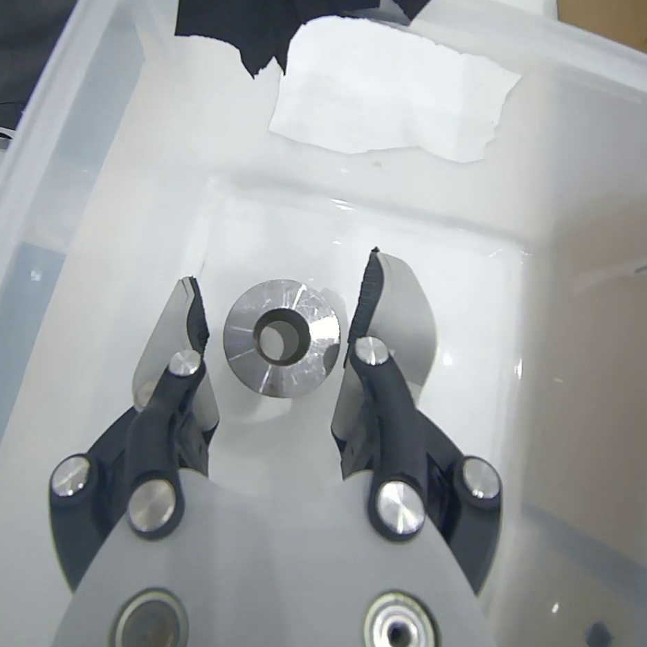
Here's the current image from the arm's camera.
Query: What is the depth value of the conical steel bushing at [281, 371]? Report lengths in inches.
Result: 4.1 in
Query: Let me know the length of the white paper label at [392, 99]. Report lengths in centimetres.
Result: 7.0 cm
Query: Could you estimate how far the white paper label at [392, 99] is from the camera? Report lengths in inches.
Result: 4.1 in
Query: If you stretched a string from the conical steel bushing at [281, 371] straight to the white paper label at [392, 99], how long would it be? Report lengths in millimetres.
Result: 94 mm
